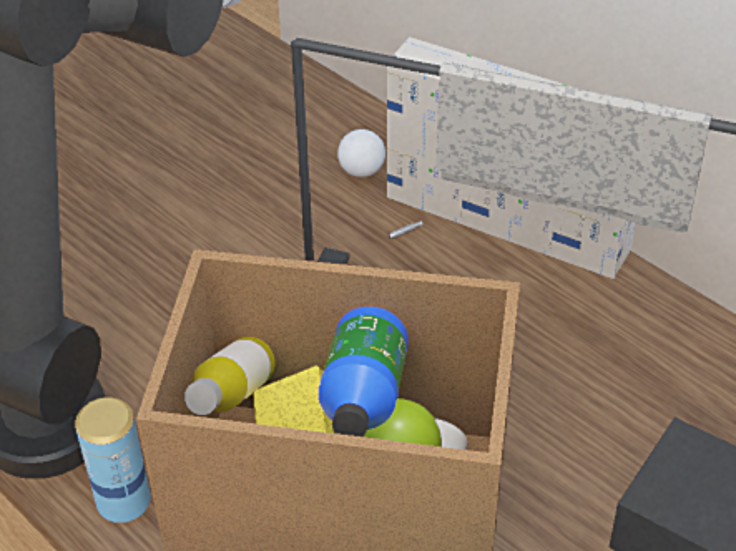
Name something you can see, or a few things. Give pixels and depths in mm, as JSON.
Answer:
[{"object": "bottle", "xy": [230, 375], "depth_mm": 1234}, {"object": "ball", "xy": [361, 153], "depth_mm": 1628}]

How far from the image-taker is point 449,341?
4.263 feet

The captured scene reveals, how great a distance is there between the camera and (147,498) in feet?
4.368

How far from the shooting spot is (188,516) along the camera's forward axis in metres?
1.237

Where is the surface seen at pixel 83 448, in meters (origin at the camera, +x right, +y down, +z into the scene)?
(-0.259, 0.159, 1.255)

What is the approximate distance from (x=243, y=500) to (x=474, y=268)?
0.471 metres

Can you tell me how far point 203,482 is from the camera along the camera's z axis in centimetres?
119.3

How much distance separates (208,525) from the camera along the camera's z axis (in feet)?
4.073

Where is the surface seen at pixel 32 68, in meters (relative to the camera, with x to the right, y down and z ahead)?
(-0.277, -0.171, 1.124)

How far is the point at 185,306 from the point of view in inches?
48.36

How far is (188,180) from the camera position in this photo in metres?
1.670

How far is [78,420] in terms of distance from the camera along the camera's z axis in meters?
1.249
